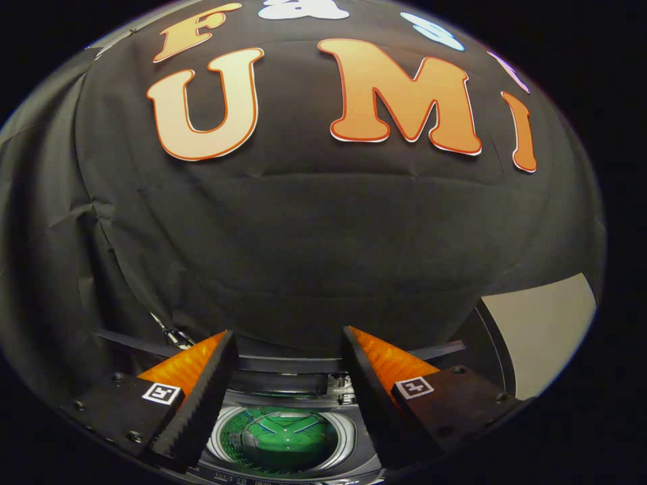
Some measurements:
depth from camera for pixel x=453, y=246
It's about 50 centimetres away.
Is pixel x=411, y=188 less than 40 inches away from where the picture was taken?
Yep.
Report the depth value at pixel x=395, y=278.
Roughly 55 centimetres from the viewpoint.
